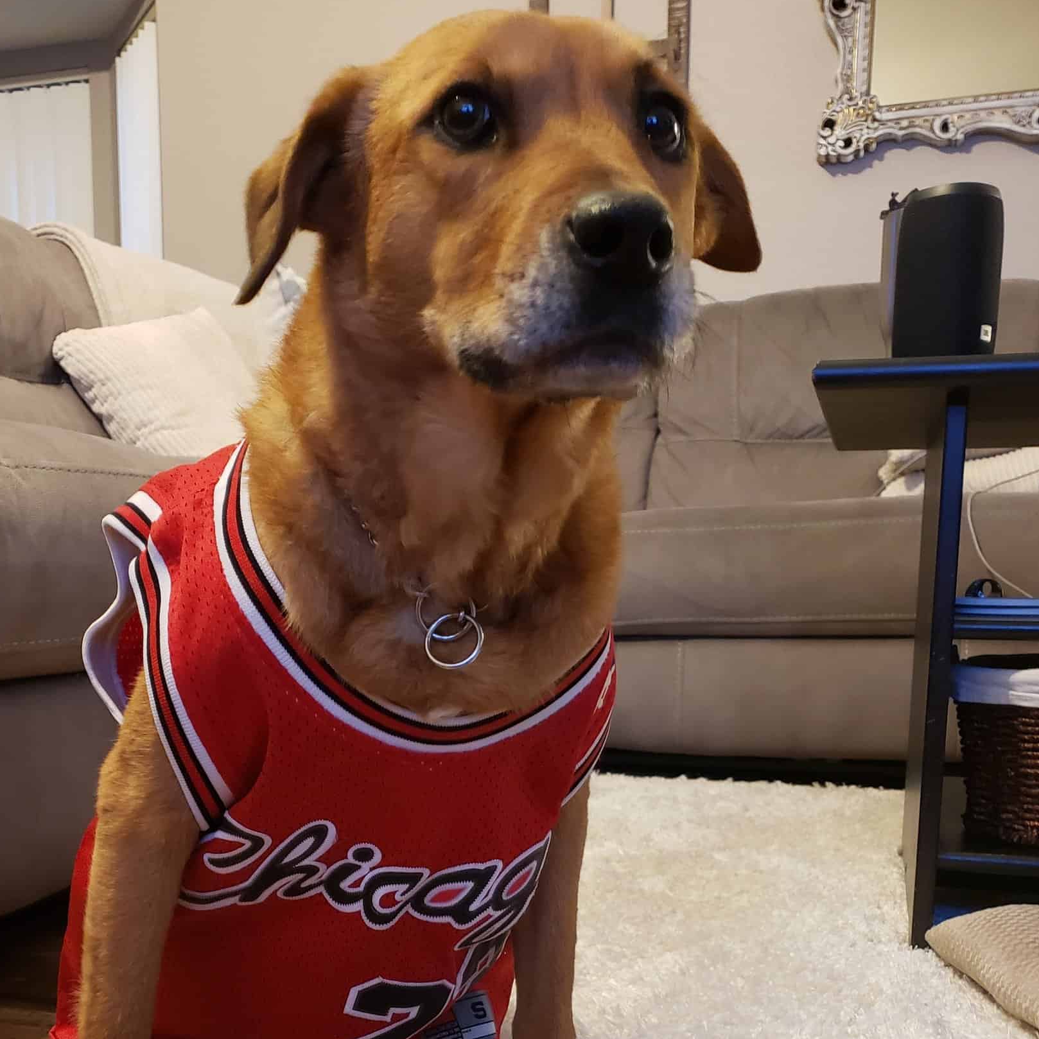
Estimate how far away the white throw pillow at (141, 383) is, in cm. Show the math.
Edge pixels: (60, 368), (250, 369)
True size ≈ 33.9 cm
Apparent size = √((250 - 60)² + (369 - 368)²) = 190 px
Focal length ≈ 1060 px
Depth = focal length × true size / apparent size = 1060 × 33.9 / 190 = 189.1 cm
